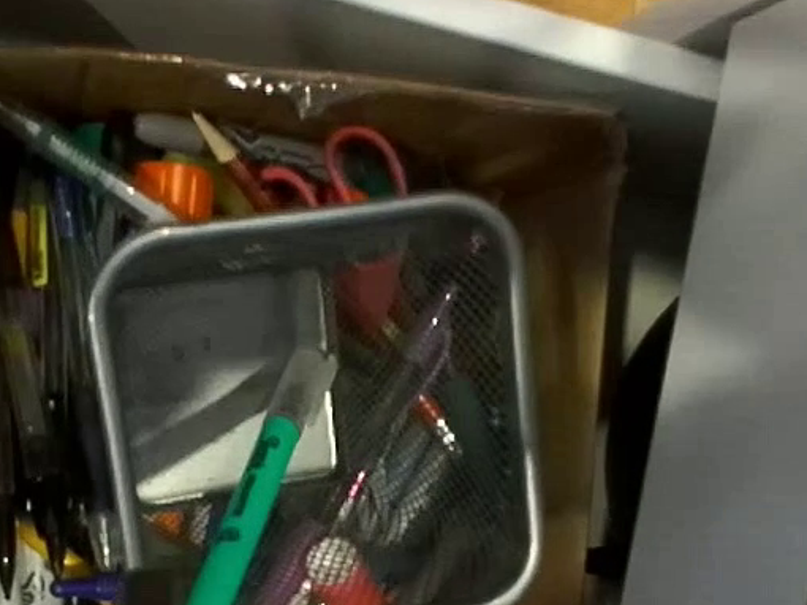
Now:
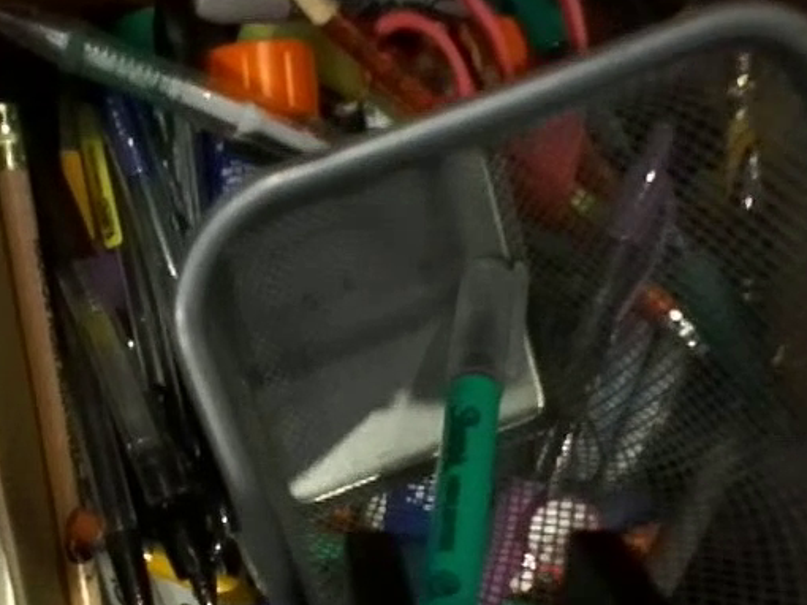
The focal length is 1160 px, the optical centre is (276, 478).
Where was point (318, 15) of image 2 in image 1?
[222, 155]
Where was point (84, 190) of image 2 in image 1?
[25, 240]
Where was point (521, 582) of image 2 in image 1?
[294, 604]
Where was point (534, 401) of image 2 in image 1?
[328, 461]
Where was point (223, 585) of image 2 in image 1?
[70, 559]
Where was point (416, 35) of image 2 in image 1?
[290, 186]
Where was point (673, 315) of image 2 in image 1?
[439, 423]
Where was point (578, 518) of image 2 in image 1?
[348, 558]
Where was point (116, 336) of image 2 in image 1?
[27, 351]
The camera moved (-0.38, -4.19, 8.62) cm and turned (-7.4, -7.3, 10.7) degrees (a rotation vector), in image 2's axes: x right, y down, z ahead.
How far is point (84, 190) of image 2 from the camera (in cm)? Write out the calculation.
Match in image 1: (25, 240)
Lens distortion: small
Without the rotation = (25, 240) rotated by (7.4, 7.3, -10.7) degrees = (116, 125)
Shift in y = 125 − 190 = -65 px
Pixels from centre = 125 − 478 = -353 px
Depth = (focal length × move down − pixels from centre × move ahead) / shift = (1160 × (-4.19) − (-353) × 8.62) / (-65) = (-4860.4 − (-3042.86)) / (-65) = -1817.54 / (-65) = 28.0 cm
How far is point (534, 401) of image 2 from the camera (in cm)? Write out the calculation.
Match in image 1: (328, 461)
Lens distortion: small
Without the rotation = (328, 461) rotated by (7.4, 7.3, -10.7) degrees = (460, 286)
Shift in y = 286 − 401 = -115 px
Pixels from centre = 286 − 478 = -192 px
Depth = (focal length × move down − pixels from centre × move ahead) / shift = (1160 × (-4.19) − (-192) × 8.62) / (-115) = (-4860.4 − (-1655.04)) / (-115) = -3205.36 / (-115) = 27.9 cm
